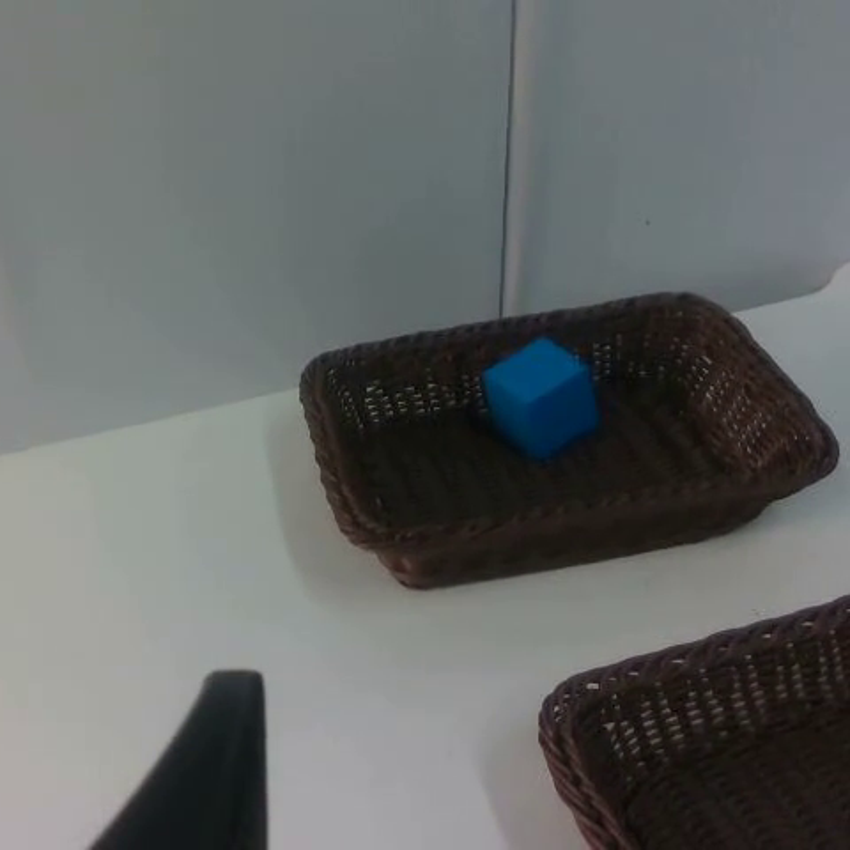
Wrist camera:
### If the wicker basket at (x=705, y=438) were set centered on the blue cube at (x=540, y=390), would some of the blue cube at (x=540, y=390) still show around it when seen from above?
No

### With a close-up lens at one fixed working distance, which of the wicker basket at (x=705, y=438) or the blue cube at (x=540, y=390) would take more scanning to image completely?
The wicker basket

